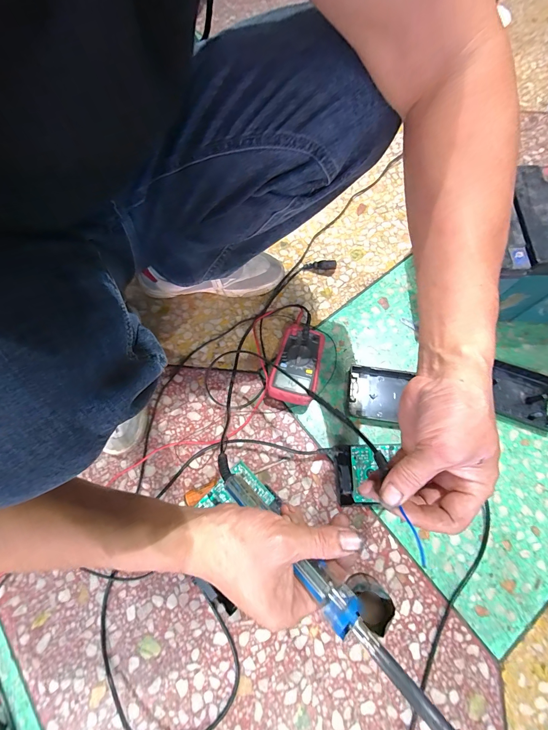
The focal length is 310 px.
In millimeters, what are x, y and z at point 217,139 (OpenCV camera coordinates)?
(-54, -215, 292)

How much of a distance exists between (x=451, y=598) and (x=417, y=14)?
61.0 centimetres

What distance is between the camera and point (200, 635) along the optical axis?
0.42 meters

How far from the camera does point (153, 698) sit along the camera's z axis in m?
0.40

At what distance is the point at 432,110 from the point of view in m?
0.22

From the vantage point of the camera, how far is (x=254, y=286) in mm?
573

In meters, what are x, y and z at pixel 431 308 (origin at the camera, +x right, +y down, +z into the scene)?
(0.131, -0.047, 0.255)

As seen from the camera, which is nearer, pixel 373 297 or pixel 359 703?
pixel 359 703

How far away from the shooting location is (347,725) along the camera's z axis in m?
0.39

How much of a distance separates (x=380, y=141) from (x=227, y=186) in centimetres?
15.4

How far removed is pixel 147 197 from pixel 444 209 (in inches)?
12.03

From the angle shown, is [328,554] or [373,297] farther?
[373,297]

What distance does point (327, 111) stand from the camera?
25.3 centimetres

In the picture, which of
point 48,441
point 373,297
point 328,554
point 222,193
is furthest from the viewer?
point 373,297

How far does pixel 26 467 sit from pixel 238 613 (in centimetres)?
41.3

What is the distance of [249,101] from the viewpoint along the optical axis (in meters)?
0.27

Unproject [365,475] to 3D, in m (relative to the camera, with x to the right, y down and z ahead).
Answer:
(0.132, 0.159, 0.443)

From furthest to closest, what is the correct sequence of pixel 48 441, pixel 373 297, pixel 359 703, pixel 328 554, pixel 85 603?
1. pixel 373 297
2. pixel 85 603
3. pixel 359 703
4. pixel 328 554
5. pixel 48 441

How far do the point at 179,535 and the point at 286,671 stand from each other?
34.9 centimetres

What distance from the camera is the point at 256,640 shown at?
1.376ft

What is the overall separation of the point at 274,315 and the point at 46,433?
18.13 inches

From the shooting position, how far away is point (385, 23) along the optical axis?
191mm

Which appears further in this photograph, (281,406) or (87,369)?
(281,406)
